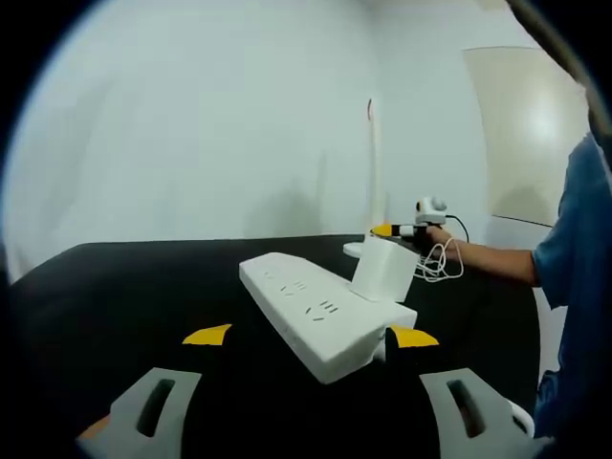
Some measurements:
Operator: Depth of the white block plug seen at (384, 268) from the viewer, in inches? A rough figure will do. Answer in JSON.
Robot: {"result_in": 7}
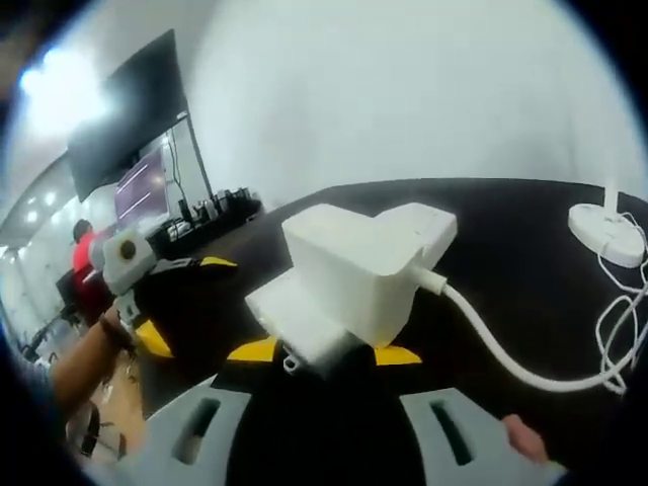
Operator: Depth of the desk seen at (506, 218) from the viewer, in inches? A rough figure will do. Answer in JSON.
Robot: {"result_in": 8}
